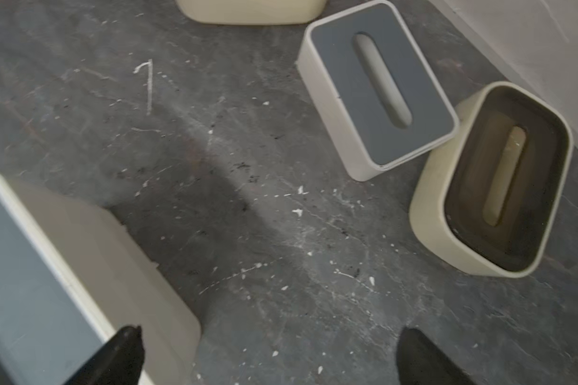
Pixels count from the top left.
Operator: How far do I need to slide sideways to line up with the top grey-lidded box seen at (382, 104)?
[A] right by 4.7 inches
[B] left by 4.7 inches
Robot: A
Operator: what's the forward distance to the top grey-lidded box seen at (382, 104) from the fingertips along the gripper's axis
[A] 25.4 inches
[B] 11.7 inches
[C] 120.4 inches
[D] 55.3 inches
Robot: B
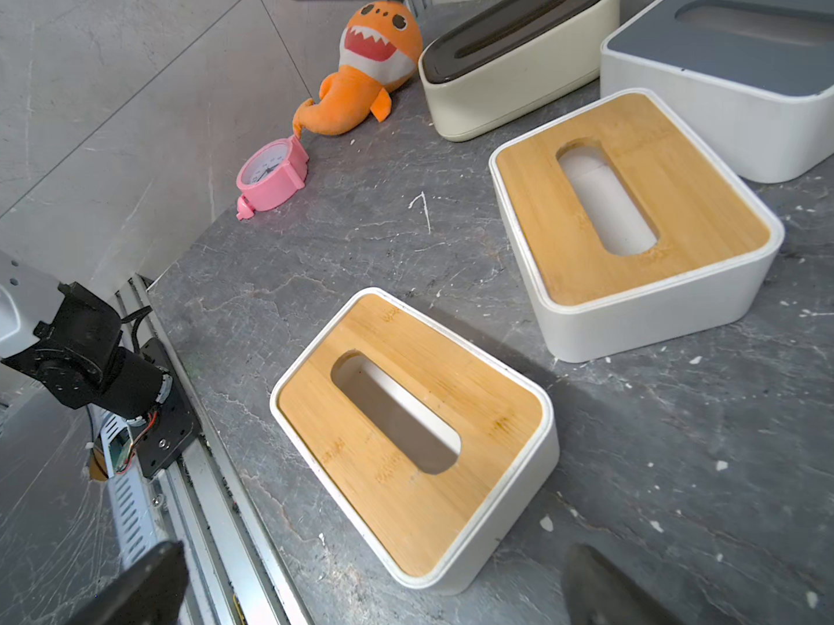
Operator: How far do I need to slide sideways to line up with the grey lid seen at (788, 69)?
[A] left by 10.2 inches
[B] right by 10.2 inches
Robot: B
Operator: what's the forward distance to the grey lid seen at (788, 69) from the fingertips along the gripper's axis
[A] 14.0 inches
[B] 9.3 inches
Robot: B
